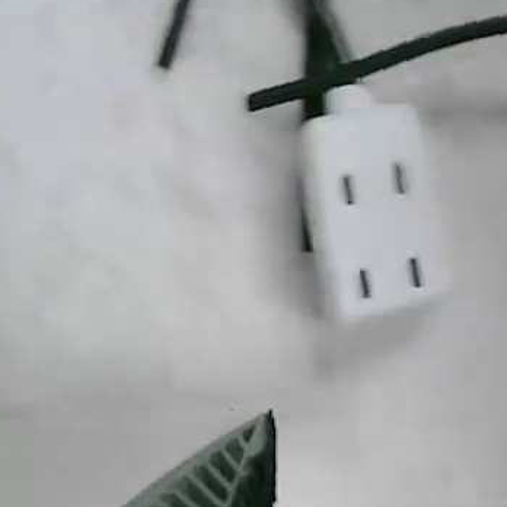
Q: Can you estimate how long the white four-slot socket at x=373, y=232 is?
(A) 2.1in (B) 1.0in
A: A
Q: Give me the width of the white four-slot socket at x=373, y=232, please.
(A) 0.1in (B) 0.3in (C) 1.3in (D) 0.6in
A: C
